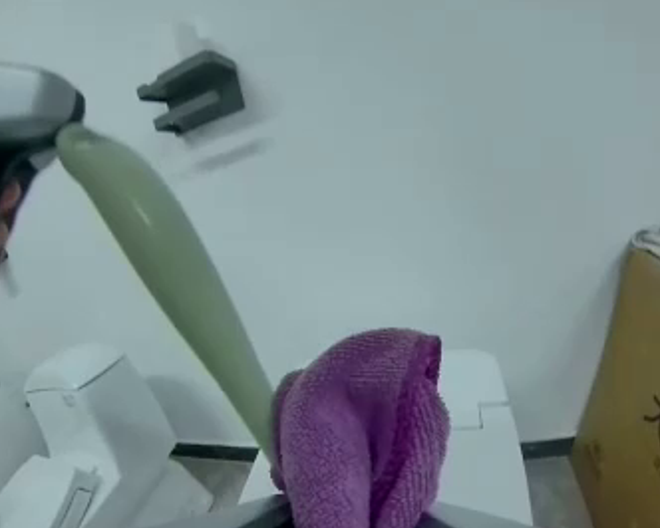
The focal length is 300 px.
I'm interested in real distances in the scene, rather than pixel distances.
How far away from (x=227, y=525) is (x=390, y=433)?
5.4 centimetres

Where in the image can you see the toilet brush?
(171, 278)

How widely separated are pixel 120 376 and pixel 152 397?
11.8 cm

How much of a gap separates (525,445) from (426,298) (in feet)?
1.88

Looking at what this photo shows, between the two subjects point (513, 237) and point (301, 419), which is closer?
point (301, 419)

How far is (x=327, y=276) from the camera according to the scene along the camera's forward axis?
2.077 ft

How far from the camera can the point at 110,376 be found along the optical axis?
586mm

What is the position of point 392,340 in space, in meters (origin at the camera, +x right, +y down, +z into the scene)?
(0.019, 0.022, 0.087)

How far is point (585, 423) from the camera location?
57.1 centimetres

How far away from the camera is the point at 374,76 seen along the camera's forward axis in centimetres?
50.9

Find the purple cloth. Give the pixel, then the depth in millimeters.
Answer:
(354, 507), 59 millimeters

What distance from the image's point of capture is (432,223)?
559 millimetres

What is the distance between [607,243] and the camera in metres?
0.48

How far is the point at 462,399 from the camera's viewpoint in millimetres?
407

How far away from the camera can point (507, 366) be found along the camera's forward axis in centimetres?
60.1

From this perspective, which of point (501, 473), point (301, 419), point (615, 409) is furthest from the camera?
point (615, 409)

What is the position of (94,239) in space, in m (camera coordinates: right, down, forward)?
(-0.630, -0.102, 0.731)

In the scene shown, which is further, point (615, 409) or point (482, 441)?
point (615, 409)

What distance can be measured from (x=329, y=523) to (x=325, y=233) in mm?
565
